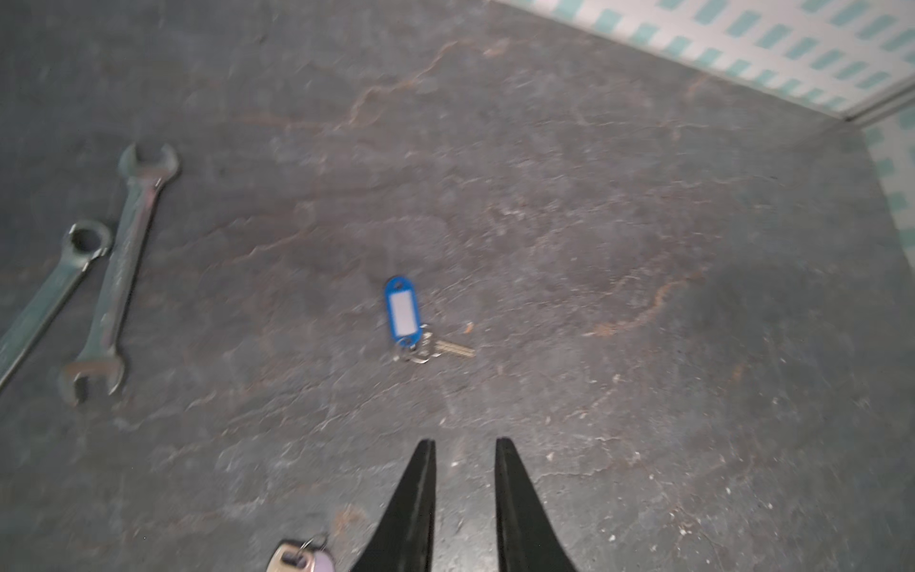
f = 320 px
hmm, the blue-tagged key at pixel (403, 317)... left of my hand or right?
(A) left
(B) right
(A) left

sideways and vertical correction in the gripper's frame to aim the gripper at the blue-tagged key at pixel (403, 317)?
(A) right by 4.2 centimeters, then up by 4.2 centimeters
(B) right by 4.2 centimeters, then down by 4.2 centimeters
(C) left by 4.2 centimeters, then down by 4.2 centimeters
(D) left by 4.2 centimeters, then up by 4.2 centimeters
(C) left by 4.2 centimeters, then down by 4.2 centimeters

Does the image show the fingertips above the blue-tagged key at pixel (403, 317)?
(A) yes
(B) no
(B) no

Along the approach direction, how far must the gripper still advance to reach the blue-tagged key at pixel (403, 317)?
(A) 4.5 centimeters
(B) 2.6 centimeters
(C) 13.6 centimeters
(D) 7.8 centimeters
(C) 13.6 centimeters

